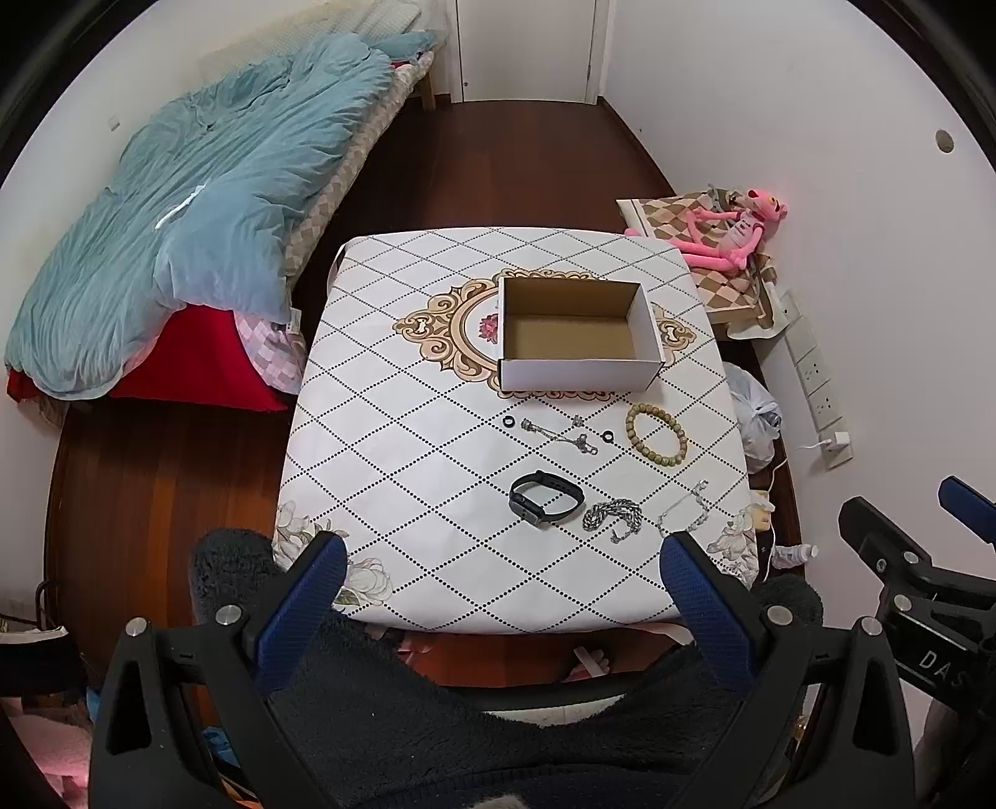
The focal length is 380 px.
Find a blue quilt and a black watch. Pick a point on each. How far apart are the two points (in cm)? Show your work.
Blue quilt: pixel (243, 141), depth ≈ 62.7 cm
Black watch: pixel (520, 504), depth ≈ 39.2 cm
Difference in the image plane ≈ 108.9 cm
Depth difference = 62.7 − 39.2 = 23.5 cm
Straight-line distance = √(difference in the image plane² + depth difference²) = √(108.9² + 23.5²) = 111.4 cm
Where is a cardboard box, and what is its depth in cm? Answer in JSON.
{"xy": [565, 332], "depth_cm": 48.7}
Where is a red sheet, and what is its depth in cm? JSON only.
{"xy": [198, 361], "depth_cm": 59.7}
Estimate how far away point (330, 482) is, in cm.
40.9
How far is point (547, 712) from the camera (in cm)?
32.4
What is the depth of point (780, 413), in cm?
73.2
